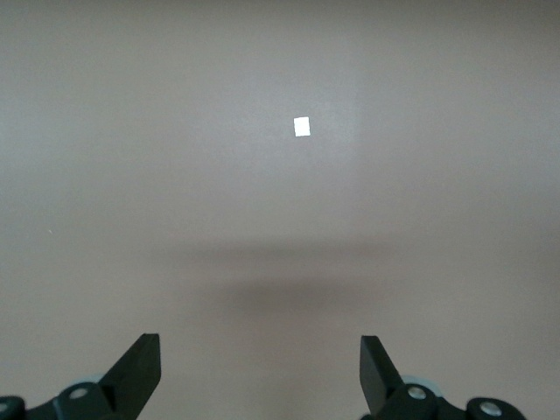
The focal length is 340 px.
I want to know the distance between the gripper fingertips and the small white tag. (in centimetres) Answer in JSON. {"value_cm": 44.6}
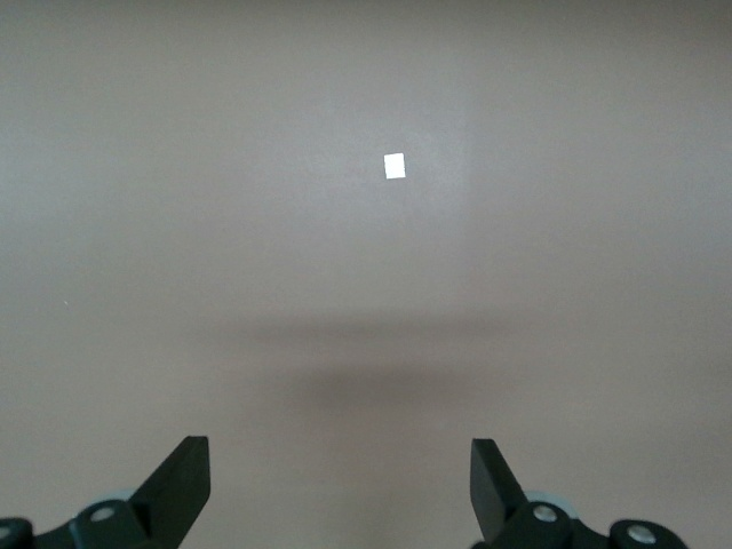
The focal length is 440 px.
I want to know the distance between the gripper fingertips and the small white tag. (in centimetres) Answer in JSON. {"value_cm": 44.7}
